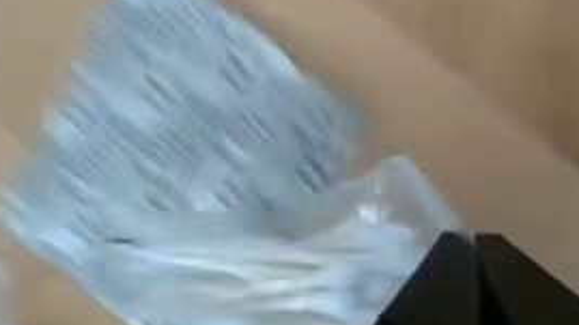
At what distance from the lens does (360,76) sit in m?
0.170

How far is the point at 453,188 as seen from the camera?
162mm

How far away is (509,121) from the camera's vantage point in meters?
0.155

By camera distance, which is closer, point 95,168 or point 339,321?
point 339,321

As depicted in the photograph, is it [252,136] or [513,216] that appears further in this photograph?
[252,136]

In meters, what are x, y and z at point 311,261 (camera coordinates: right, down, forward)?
(0.006, 0.025, 0.180)

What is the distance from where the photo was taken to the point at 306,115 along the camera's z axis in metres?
0.177

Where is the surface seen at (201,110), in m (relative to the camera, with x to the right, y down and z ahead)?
(-0.022, -0.014, 0.190)

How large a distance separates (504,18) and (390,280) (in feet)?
0.225

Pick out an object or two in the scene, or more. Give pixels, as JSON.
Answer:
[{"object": "clear crinkly packet", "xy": [291, 285]}]

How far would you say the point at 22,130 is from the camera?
21.6cm

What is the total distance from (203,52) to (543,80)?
88 mm

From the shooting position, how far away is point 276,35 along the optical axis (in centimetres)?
17.9

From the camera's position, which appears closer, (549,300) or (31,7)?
(549,300)

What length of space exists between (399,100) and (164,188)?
7.0 cm

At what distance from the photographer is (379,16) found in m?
0.167

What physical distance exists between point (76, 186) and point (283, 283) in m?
0.068

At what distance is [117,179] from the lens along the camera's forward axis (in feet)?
0.667
